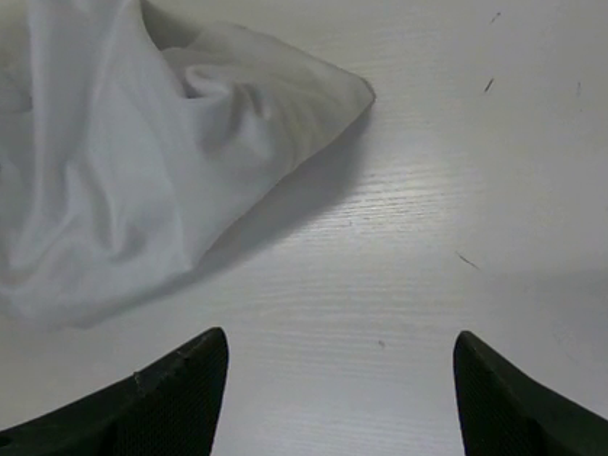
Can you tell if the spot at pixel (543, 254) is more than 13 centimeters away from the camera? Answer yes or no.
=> Yes.
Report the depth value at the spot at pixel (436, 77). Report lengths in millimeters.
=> 320 millimeters from the camera.
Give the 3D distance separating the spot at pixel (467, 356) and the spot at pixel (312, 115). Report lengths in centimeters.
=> The distance is about 22.4 centimeters.
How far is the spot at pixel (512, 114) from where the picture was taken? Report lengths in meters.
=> About 0.304 meters from the camera.
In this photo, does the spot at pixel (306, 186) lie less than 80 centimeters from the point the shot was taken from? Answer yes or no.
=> Yes.
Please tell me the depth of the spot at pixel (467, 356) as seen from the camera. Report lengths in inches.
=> It's 5.0 inches away.
